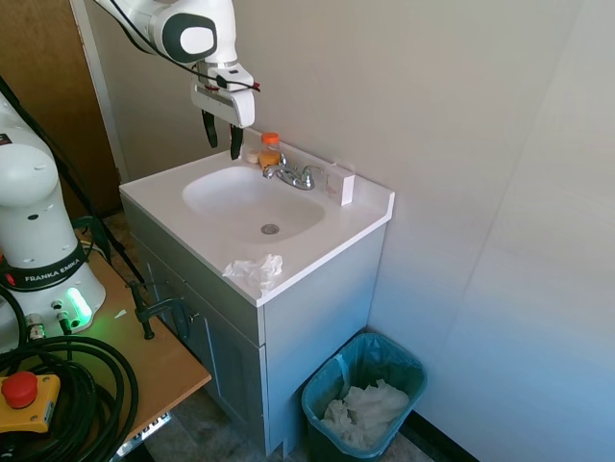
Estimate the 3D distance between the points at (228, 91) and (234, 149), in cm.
14.5
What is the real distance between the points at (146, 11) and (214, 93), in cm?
19.7
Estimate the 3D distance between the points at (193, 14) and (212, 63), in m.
0.102
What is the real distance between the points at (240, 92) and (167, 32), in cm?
17.4
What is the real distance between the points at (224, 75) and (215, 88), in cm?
5.4
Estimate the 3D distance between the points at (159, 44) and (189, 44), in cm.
5.7
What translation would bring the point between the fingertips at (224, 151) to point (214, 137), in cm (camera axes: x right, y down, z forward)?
-2.6, -3.8, 0.8
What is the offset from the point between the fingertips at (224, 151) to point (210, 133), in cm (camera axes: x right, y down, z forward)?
-3.2, -4.4, -0.6
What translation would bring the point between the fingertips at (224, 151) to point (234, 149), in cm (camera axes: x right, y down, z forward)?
3.5, 0.5, -4.6
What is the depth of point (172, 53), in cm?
69.6
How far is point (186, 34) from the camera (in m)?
0.683
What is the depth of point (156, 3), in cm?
71.5
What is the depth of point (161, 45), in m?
0.694
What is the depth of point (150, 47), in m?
0.729
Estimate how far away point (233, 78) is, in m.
0.775
